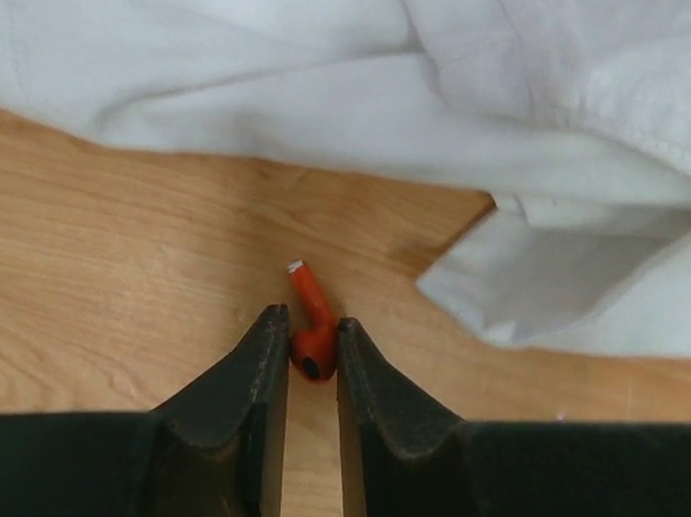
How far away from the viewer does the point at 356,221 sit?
15.1 cm

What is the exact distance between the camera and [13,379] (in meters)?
0.144

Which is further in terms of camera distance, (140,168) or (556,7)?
(140,168)

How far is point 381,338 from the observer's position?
0.157m

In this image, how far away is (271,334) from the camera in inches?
4.76

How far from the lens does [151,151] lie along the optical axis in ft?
0.461

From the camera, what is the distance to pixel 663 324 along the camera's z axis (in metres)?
0.139

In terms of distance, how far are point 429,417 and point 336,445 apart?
8.6cm

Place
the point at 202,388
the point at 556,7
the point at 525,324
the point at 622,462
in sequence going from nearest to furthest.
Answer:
the point at 622,462 < the point at 202,388 < the point at 556,7 < the point at 525,324

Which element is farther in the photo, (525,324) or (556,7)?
(525,324)

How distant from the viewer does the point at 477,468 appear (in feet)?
0.107

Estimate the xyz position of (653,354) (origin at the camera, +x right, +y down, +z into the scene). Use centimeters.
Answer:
(7.9, 2.4, 14.4)

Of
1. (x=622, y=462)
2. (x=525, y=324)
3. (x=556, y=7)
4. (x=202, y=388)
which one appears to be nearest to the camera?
(x=622, y=462)

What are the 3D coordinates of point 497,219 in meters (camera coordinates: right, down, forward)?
(0.041, -0.011, 0.151)

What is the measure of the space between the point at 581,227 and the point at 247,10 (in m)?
0.097

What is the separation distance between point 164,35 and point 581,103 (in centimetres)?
8.9

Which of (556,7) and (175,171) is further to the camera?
(175,171)

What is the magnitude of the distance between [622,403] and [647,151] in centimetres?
9.8

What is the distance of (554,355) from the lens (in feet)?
0.543

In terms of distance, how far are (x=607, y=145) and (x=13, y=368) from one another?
156 millimetres

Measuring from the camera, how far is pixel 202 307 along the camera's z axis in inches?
5.84

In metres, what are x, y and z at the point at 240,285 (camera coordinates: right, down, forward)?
(-0.029, 0.007, 0.149)

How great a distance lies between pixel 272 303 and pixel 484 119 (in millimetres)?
72
